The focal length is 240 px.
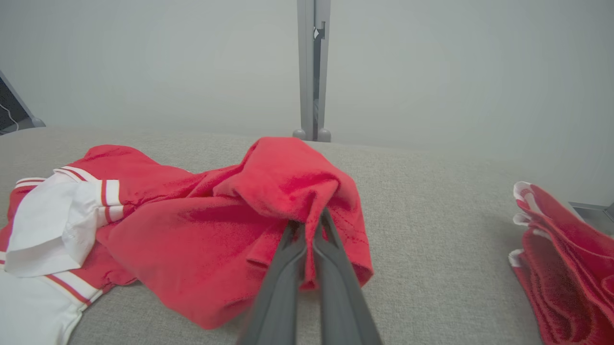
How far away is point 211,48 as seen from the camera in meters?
0.59

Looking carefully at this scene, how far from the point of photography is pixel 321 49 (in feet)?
1.86

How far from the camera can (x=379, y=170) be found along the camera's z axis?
33.7 cm

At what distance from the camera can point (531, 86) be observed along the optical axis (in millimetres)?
534

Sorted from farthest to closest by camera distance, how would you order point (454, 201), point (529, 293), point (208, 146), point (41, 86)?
point (41, 86) → point (208, 146) → point (454, 201) → point (529, 293)

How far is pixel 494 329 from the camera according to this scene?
178 mm

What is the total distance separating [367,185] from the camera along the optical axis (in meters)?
0.31

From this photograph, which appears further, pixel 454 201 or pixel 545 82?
pixel 545 82

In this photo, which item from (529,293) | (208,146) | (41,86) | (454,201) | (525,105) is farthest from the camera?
(41,86)

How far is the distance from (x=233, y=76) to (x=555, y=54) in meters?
0.76

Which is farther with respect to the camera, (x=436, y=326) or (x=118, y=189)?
(x=118, y=189)

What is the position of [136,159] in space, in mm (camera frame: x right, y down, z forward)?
(-212, -41, 295)

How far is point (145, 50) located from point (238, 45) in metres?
0.27

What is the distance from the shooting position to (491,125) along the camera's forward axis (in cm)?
60.9

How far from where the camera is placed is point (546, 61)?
0.49 m

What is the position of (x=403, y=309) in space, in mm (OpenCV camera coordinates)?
(78, 94, 188)

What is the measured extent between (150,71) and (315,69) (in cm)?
46.4

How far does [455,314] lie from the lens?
0.610 ft

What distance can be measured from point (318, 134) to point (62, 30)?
76.0 centimetres

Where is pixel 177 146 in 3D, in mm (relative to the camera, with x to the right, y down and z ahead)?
(-209, -74, 385)

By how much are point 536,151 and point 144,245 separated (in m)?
0.90

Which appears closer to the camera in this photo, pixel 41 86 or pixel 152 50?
pixel 152 50

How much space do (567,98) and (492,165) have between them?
1.359 ft
